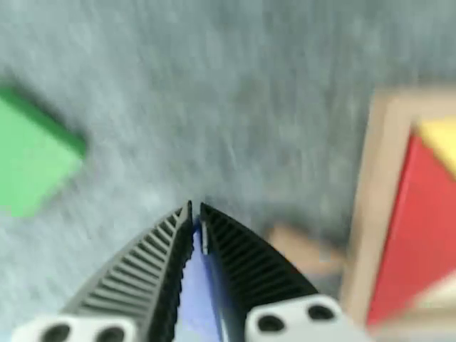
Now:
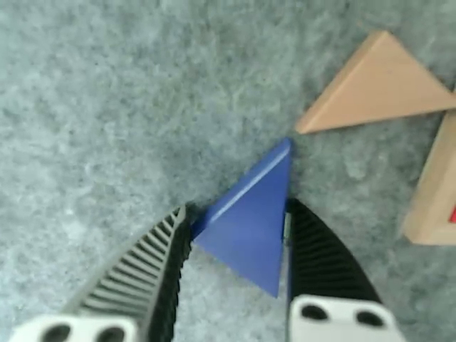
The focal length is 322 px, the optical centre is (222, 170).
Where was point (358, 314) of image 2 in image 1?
on the gripper
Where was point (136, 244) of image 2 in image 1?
on the gripper
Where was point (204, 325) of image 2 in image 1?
out of view
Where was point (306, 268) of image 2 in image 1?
on the gripper
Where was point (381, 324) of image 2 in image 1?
on the gripper
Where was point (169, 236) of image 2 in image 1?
on the gripper
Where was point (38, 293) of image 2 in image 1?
out of view
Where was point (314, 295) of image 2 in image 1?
on the gripper
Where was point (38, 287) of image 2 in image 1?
out of view
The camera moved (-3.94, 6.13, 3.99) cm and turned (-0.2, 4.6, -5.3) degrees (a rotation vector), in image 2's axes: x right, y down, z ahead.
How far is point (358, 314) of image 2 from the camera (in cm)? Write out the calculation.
Match in image 1: it moves with the camera, so can't triangulate
Depth ≈ 7.4 cm
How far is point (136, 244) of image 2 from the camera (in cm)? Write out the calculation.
Match in image 1: it moves with the camera, so can't triangulate
Depth ≈ 9.8 cm
